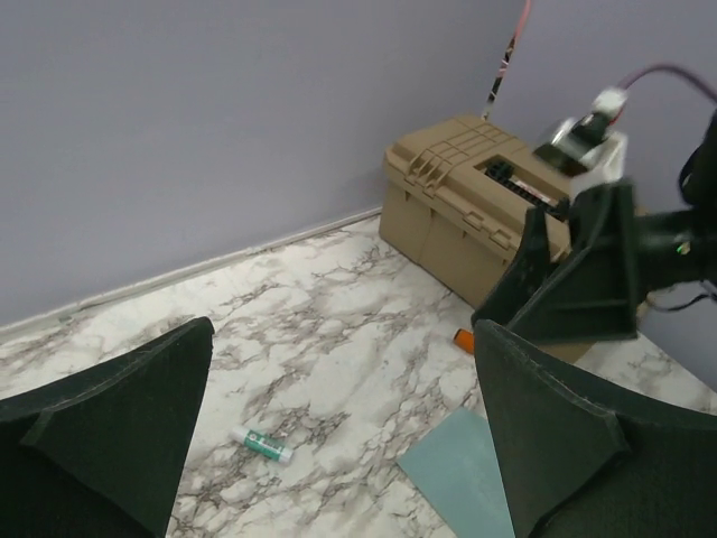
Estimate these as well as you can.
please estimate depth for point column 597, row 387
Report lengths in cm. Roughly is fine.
approx. 9 centimeters
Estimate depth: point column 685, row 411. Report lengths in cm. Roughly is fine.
approx. 7 centimeters
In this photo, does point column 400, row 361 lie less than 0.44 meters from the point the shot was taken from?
no
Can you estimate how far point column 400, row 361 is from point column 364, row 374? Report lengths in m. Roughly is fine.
approx. 0.06 meters
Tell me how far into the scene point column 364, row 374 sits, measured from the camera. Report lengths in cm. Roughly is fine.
approx. 65 centimeters
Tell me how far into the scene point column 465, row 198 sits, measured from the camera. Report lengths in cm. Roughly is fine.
approx. 67 centimeters
